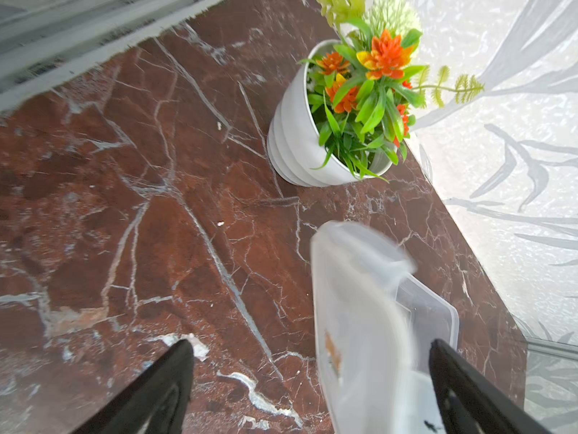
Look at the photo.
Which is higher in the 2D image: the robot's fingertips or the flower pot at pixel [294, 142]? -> The flower pot at pixel [294, 142].
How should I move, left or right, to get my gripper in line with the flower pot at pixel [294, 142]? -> Left.
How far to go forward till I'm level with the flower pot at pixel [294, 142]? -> 17.6 cm.
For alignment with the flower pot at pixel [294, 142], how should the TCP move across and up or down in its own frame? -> Left 1.7 cm, up 4.1 cm.
